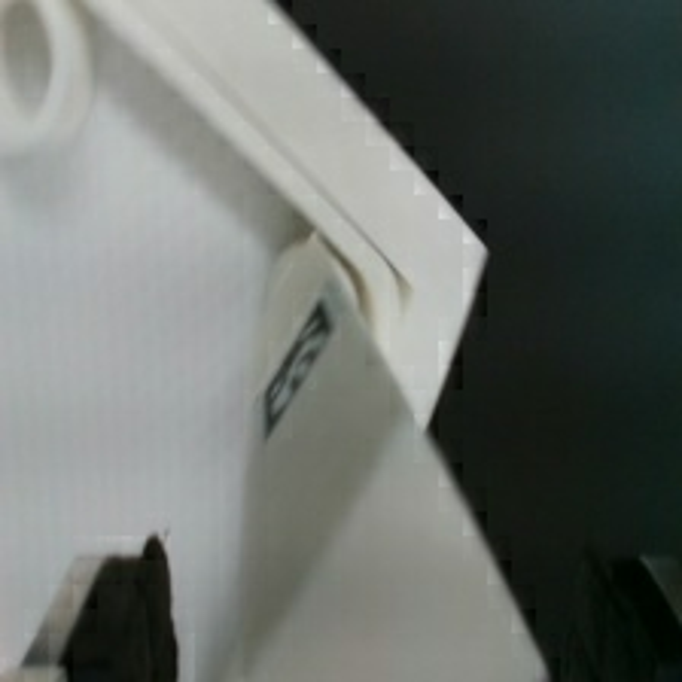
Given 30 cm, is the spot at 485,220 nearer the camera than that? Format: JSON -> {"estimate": true}
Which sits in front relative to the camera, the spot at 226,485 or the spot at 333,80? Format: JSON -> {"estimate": "spot at 333,80"}
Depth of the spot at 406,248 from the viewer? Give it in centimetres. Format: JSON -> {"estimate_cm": 16.7}
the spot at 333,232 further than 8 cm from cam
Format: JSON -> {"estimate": true}
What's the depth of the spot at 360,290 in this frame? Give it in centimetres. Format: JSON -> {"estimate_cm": 16.7}
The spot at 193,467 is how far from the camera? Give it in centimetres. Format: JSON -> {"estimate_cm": 19.0}
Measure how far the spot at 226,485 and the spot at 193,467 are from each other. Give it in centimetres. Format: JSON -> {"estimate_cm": 1.4}
